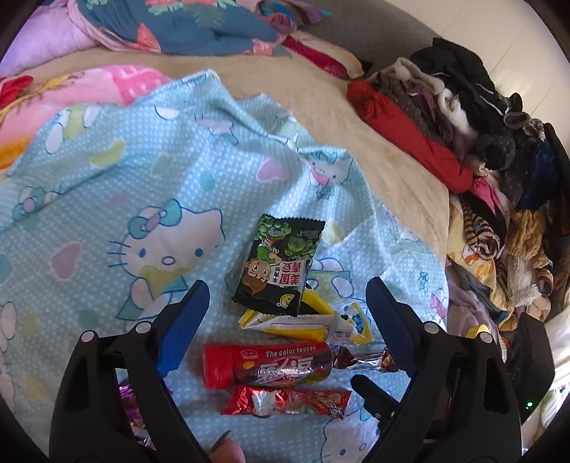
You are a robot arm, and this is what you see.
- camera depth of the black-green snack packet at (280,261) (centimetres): 16
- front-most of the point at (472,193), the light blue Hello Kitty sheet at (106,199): light blue Hello Kitty sheet at (106,199)
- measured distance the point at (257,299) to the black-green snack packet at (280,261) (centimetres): 3
